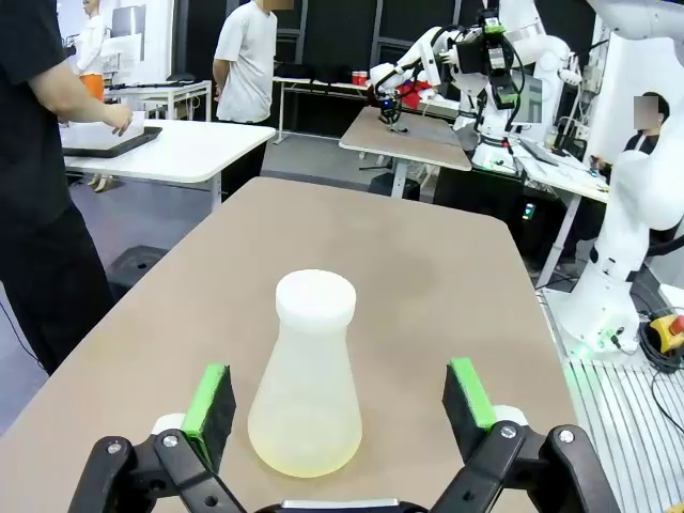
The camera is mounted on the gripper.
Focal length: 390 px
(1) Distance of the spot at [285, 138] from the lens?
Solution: The depth is 475.3 centimetres.
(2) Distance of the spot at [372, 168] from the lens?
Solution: The depth is 406.2 centimetres.
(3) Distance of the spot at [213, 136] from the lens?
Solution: The depth is 118.8 centimetres.
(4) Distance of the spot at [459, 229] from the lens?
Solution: The depth is 75.4 centimetres.
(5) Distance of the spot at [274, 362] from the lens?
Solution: The depth is 25.6 centimetres.
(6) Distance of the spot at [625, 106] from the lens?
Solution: The depth is 297.3 centimetres.
